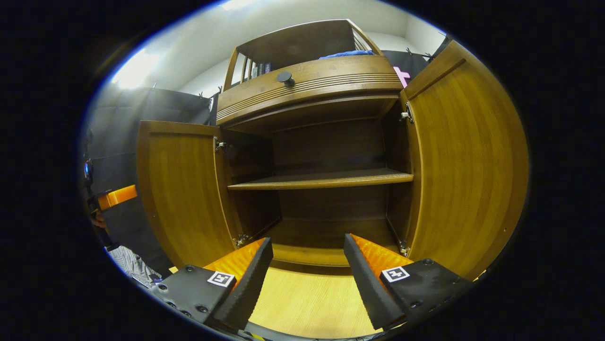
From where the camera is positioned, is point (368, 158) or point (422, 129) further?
point (368, 158)

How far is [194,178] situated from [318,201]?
0.59 meters

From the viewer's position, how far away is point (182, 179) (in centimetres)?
32.6

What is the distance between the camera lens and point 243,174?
1.864 feet

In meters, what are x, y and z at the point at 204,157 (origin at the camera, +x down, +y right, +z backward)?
(-0.060, -0.311, -0.404)

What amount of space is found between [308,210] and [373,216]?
347 mm

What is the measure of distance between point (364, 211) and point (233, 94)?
0.81 m

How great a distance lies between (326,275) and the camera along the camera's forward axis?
0.43 meters

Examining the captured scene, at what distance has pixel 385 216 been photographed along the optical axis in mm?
662

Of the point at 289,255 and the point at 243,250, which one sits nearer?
the point at 243,250

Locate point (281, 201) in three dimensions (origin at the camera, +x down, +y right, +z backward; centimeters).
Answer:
(17.7, -12.1, -83.8)

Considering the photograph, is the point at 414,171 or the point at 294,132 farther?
the point at 294,132

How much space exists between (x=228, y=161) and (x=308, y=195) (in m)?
0.45

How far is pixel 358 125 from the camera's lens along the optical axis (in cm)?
64.4

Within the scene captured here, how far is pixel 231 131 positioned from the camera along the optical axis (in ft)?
1.66

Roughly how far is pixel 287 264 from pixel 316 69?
0.79 meters

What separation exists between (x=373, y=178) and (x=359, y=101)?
22.3 centimetres

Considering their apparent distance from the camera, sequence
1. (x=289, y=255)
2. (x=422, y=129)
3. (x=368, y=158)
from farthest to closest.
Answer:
(x=368, y=158) → (x=289, y=255) → (x=422, y=129)

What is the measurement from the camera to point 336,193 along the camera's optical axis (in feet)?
2.42

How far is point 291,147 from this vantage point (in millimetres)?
761

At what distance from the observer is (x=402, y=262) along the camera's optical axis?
7.3 centimetres

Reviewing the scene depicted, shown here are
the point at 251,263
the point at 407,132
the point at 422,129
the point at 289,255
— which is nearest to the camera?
the point at 251,263

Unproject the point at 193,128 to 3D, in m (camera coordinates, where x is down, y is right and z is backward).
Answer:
(-0.161, -0.338, -0.355)
